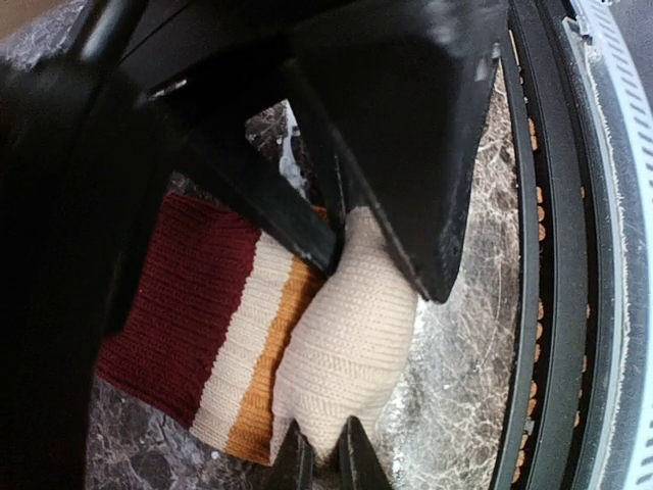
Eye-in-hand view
1. What distance separates the point at (583, 322) from the plain tan sock at pixel (347, 337)?
(1) 0.114 meters
(2) 0.175 meters
(3) 0.268 meters
(4) 0.410 meters
(1) 0.114 meters
2. I need to know which is nearer the camera, the plain tan sock at pixel (347, 337) or the point at (503, 467).
(1) the point at (503, 467)
(2) the plain tan sock at pixel (347, 337)
(2) the plain tan sock at pixel (347, 337)
3. Depth of the striped sock at pixel (194, 306) from the viewer?
(1) 0.024 meters
(2) 0.102 meters
(3) 0.212 meters
(4) 0.049 meters
(2) 0.102 meters
4. Please tell me whether the point at (355, 358) or the point at (583, 322) is farther from the camera.
(1) the point at (355, 358)
(2) the point at (583, 322)
(2) the point at (583, 322)
